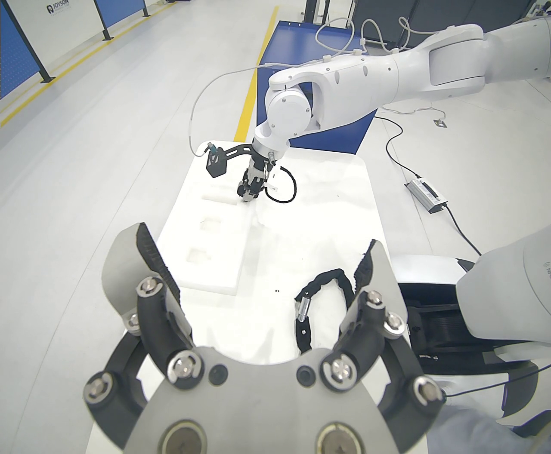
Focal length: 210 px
If you measured straight from the surface at (177, 216) to the surface at (345, 280) with a ruler, what would you get?

The distance separating the surface at (177, 216) and the surface at (345, 280) is roughly 0.44 m.

Identify whichever of the surface at (177, 216) and the surface at (120, 16) lies farther from the camera.

In terms of distance to the camera, between the surface at (177, 216) and the surface at (120, 16) the larger belongs to the surface at (120, 16).

Find the distance between the surface at (345, 280) and the camera.

The surface at (345, 280) sits 0.46 m from the camera.

